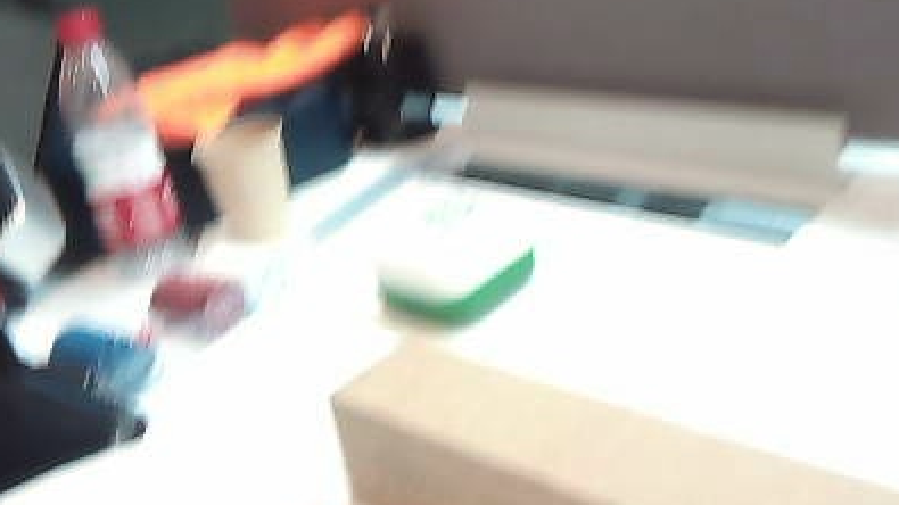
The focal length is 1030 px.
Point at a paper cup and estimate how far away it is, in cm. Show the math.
Pixel: (240, 162)
Edges: (208, 184), (285, 175)
Span in pixels = √((285 − 208)² + (184 − 175)²) = 78 px
True span ≈ 6.4 cm
Depth = focal length × true span ÷ span in pixels = 1030 × 6.4 ÷ 78 = 84.5 cm
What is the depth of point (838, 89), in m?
0.76
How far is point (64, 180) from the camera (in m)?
0.87
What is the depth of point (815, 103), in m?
0.78
